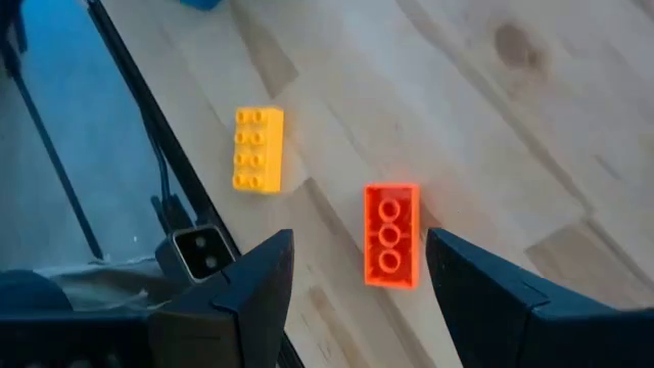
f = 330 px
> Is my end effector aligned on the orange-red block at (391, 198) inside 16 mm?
Nope.
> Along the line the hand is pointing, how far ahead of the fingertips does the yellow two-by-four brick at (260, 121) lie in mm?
145 mm.
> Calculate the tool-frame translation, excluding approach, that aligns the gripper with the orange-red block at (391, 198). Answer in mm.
Right: 25 mm / down: 24 mm.
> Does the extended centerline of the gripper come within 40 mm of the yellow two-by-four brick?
Nope.
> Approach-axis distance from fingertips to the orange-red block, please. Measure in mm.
92 mm.
